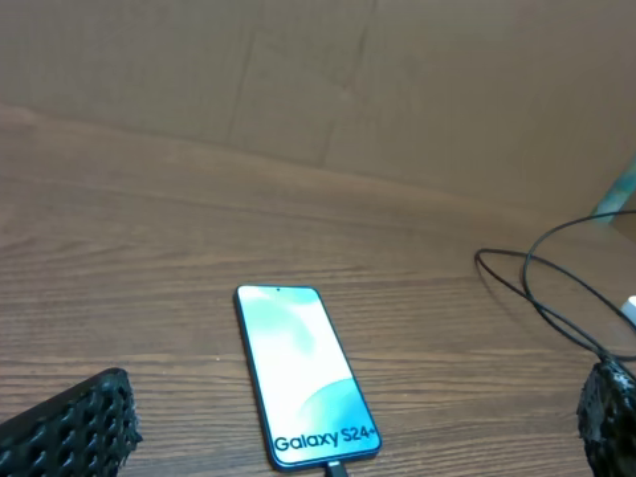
* **camera-to-point at x=138, y=223 distance (meters):** 0.406
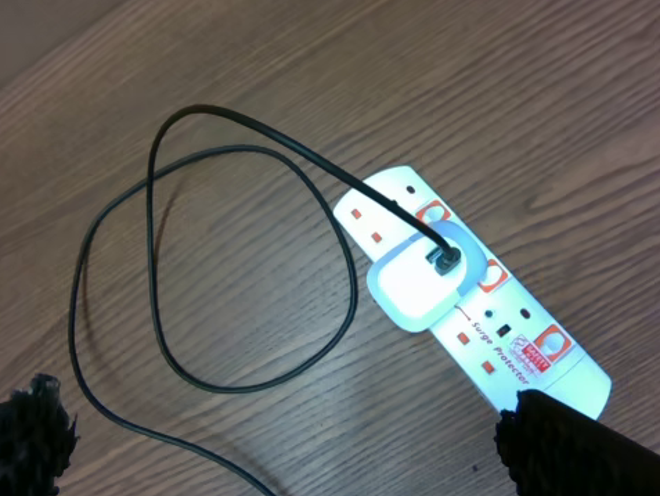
* **camera-to-point at x=601, y=385 distance (meters):** 0.274
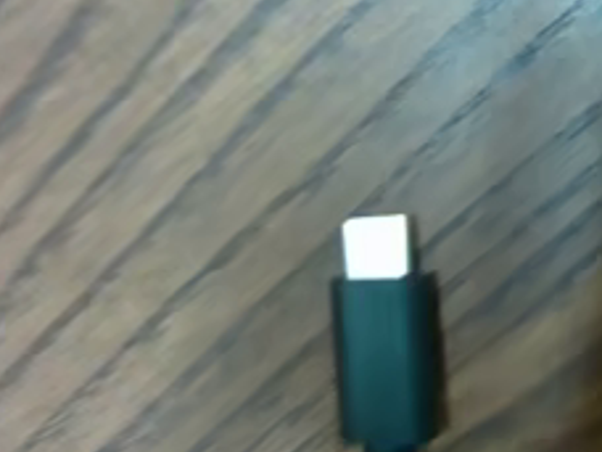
* **camera-to-point at x=191, y=379 distance (meters):** 0.122
